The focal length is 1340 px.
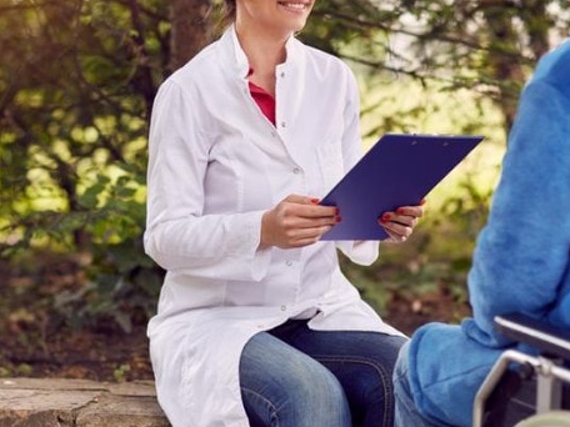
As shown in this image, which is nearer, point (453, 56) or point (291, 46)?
point (291, 46)

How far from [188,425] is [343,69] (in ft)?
3.34

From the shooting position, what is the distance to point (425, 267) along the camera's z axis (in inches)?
228

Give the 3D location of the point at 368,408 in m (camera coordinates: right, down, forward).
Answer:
(0.20, 0.46, 3.17)

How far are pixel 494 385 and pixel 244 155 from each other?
106 cm

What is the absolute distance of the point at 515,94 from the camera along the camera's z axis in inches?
189

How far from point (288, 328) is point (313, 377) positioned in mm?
366

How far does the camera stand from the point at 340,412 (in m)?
2.98

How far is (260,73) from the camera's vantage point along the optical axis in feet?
11.1

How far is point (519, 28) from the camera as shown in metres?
5.30

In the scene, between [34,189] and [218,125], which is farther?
[34,189]

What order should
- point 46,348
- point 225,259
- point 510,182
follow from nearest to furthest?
1. point 510,182
2. point 225,259
3. point 46,348

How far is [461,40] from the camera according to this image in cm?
503

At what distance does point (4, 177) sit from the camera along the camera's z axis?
16.5 ft

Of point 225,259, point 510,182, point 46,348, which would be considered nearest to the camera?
point 510,182

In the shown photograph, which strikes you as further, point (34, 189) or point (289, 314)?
point (34, 189)

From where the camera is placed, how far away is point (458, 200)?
19.0 ft

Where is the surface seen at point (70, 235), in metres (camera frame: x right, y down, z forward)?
(-0.82, 0.08, 5.16)

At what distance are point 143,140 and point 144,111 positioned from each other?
0.21m

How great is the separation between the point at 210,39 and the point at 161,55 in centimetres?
39

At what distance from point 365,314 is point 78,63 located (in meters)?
2.09

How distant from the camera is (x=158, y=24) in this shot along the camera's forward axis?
16.5 feet

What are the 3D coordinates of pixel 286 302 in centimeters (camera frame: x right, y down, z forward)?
(0, 22, 330)
